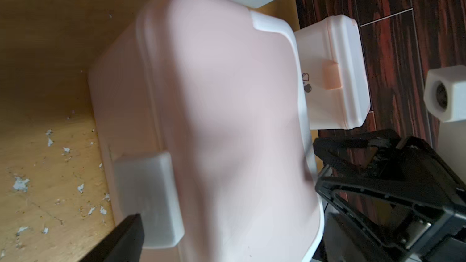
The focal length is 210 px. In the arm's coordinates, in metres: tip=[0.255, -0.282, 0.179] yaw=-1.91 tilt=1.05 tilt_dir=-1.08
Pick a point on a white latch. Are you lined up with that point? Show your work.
White latch: pixel (147, 199)
Going straight down, the gripper lands at: (198, 217)
Offset right in the image ≈ -0.016 m
Offset up in the image ≈ 0.007 m
Image right, in the arm's axes = (cos(yaw), sin(yaw)) = (cos(-1.91), sin(-1.91)) = (-0.333, -0.943)
Image up, in the arm's axes = (-sin(yaw), cos(yaw)) = (0.943, -0.333)
Move = offset right * image right + offset up * image up = -0.016 * (-0.333, -0.943) + 0.007 * (0.943, -0.333) = (0.012, 0.013) m
Target = tip + move = (0.255, -0.282) + (0.012, 0.013) = (0.267, -0.269) m
Length of the move = sqrt(0.012^2 + 0.013^2) = 0.018 m
Lined up (within 0.02 m)? 0.018 < 0.02, so yes
